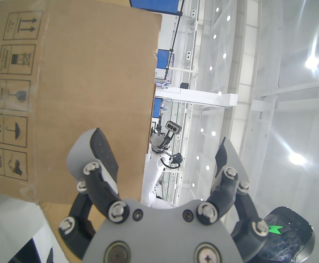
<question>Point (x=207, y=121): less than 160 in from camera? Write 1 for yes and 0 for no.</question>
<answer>0</answer>
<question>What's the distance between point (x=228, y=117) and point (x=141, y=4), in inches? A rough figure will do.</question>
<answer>194 in</answer>
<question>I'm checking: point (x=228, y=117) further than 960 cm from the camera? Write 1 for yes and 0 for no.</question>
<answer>0</answer>
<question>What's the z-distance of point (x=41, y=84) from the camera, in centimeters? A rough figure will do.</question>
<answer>12 cm</answer>
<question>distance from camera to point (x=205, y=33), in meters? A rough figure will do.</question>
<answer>5.91 m</answer>
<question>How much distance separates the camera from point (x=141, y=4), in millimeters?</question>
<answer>2079 mm</answer>
